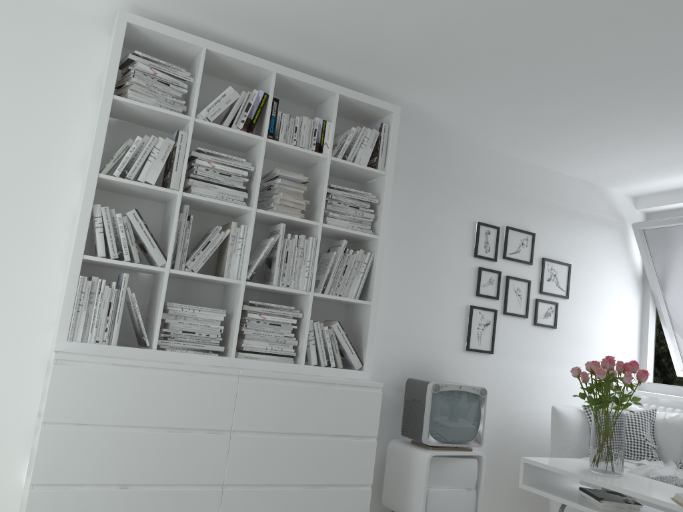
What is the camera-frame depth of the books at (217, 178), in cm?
306.1
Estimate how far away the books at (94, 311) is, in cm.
272.8
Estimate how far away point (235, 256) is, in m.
3.075
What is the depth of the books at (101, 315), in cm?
272.9
